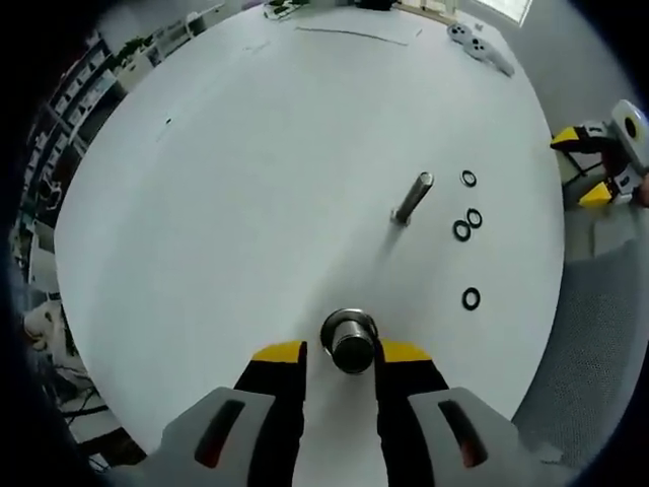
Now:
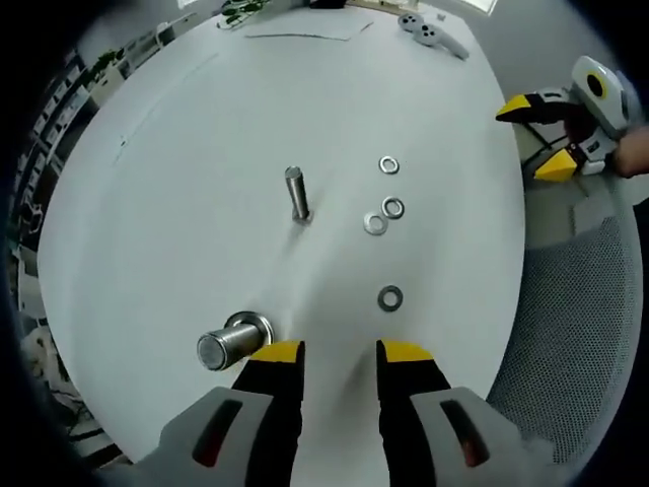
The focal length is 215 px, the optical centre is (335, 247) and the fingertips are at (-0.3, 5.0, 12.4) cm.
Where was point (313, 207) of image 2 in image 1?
[409, 211]
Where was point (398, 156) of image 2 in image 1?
[473, 170]
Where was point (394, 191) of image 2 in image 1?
[473, 202]
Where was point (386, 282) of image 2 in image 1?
[468, 284]
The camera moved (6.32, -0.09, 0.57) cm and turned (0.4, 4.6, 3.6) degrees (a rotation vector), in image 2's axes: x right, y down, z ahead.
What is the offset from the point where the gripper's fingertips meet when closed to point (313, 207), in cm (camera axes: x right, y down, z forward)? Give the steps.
In image 1: (409, 211)
Lens distortion: small
Corrected for the turn = (409, 211) rotated by (-0.4, -4.6, -3.6) degrees = (388, 209)
Disparity in x = 388 − 313 = 75 px
Pixels from centre = 388 − 335 = 53 px
Depth = (focal length × move right − pixels from centre × move ahead) / disparity = (215 × 6.32 − 53 × 0.57) / 75 = (1358.8 − 30.21) / 75 = 1328.59 / 75 = 17.7 cm
Right of the camera = (x − centre x) × depth / focal length = (313 − 335) × 17.7 / 215 = -1.8 cm
Down from the camera = (y − centre y) × depth / focal length = (207 − 247) × 17.7 / 215 = -3.3 cm
From the fingertips = (right, down, depth) − fingertips = (-1.8, -3.3, 17.7) − (-0.3, 5.0, 12.4) = (-1.5, -8.3, 5.3) cm
Between the fingers? no
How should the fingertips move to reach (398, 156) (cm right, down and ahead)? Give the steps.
In image 1: (473, 170)
Lens distortion: too large to triangulate
Estimated depth ≈ 18.5 cm
Right of the camera ≈ 5.9 cm
Down from the camera ≈ -8.6 cm
From the fingertips = (right, down, depth) − fingertips = (5.9, -8.6, 18.5) − (-0.3, 5.0, 12.4) = (6.2, -13.6, 6.1) cm
Between the fingers? no
